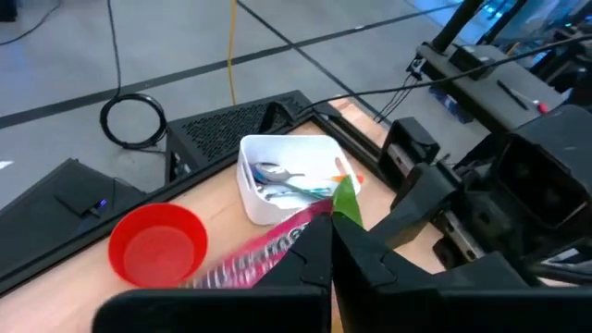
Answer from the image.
distance camera the red bowl seen at x=158, y=242
Use cm. Tell me briefly.
=> Close to 42.2cm.
In terms of distance to the camera, which is greater: the surface at x=334, y=177 or the surface at x=132, y=32? Answer in a sentence.
=> I'd go with the surface at x=132, y=32.
Along the optical axis, what's the offset from the surface at x=437, y=52 to the surface at x=301, y=44? Use cm. Answer in a sentence.
=> The surface at x=301, y=44 is 193.9cm farther back.
What's the z-distance of the surface at x=406, y=33 from the camera? Use cm. Answer in a sentence.
=> It's 426.6cm away.
Give me the depth of the white tub seen at x=289, y=176. Use cm. Tell me briefly.
=> 57.0cm from the camera.
Which lies at a shorter distance from the camera: the surface at x=311, y=198 or the surface at x=537, y=129? Answer in a sentence.
=> Pretty sure it's the surface at x=537, y=129.
